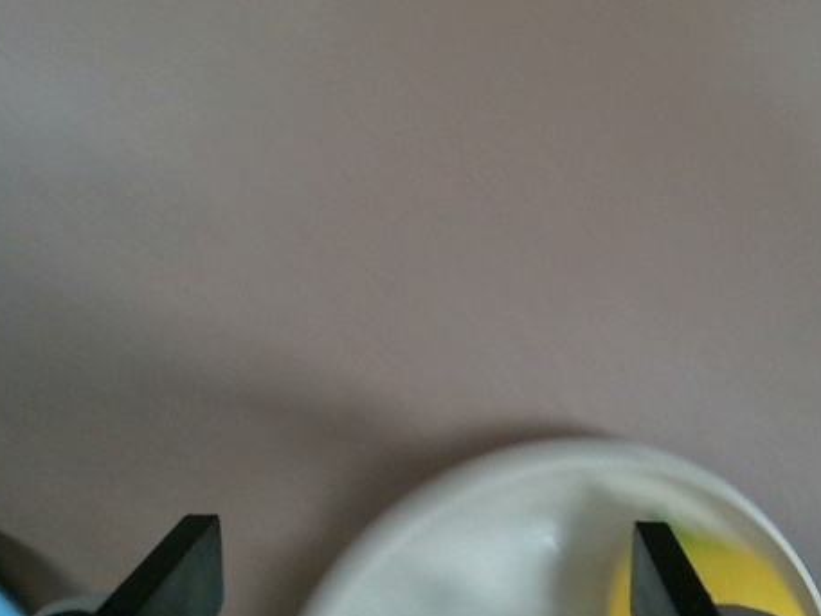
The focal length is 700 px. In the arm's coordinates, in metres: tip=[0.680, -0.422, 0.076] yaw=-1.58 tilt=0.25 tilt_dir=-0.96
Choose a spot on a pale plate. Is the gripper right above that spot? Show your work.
Pale plate: at (463, 607)
Where the gripper would land: (399, 487)
Offset right in the image ≈ 0.019 m
Offset up in the image ≈ -0.038 m
Image right, in the arm's axes = (cos(yaw), sin(yaw)) = (cos(-1.58), sin(-1.58)) = (-0.009, -1.000)
Image up, in the arm's axes = (-sin(yaw), cos(yaw)) = (1.000, -0.009)
Move = offset right × image right + offset up × image up = 0.019 × (-0.009, -1.000) + (-0.038) × (1.000, -0.009) = (-0.038, -0.019) m
Target = tip + move = (0.680, -0.422) + (-0.038, -0.019) = (0.642, -0.441) m
Length of the move = √((-0.038)² + (-0.019)²) = 0.042 m
Lined up (within 0.02 m)? 0.042 ≥ 0.02, so no
